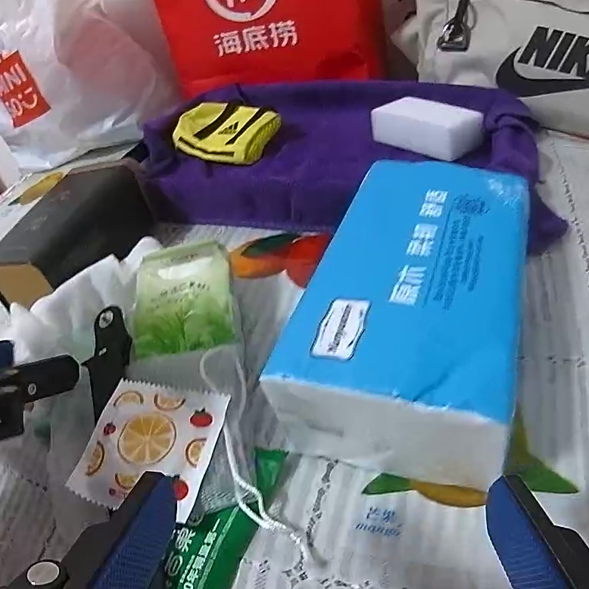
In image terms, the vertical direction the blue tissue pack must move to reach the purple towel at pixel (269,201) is up.
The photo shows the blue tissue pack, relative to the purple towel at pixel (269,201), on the right.
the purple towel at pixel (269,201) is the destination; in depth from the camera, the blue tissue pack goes farther
